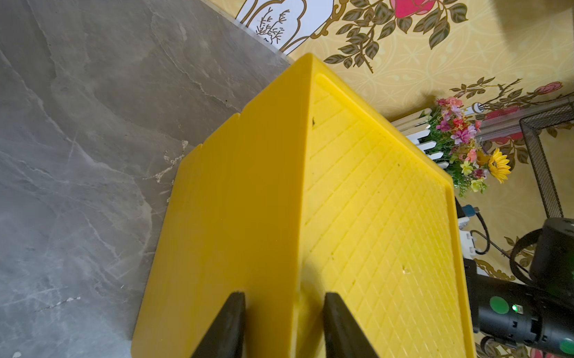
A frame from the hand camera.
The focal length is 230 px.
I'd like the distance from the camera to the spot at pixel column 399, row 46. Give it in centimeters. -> 44.5 cm or so.
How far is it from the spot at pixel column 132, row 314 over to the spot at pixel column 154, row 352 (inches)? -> 3.2 in
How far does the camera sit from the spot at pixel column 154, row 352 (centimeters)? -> 16.7 cm, roughly.
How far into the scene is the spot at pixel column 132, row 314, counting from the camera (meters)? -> Depth: 0.224 m.
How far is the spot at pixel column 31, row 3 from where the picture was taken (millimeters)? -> The depth is 214 mm.
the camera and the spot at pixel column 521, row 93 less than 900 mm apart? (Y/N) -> Y
